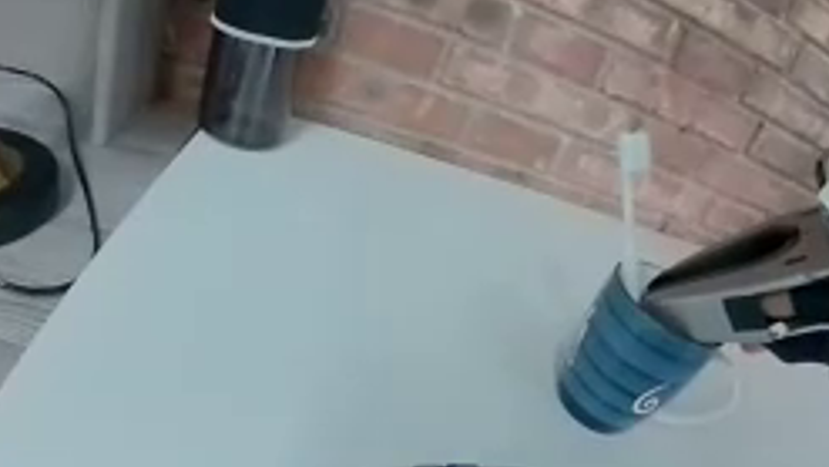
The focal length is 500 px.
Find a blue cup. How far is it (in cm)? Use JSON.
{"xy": [629, 364], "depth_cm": 26.4}
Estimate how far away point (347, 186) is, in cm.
45.1
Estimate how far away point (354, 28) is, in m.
0.499
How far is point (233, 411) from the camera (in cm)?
22.5
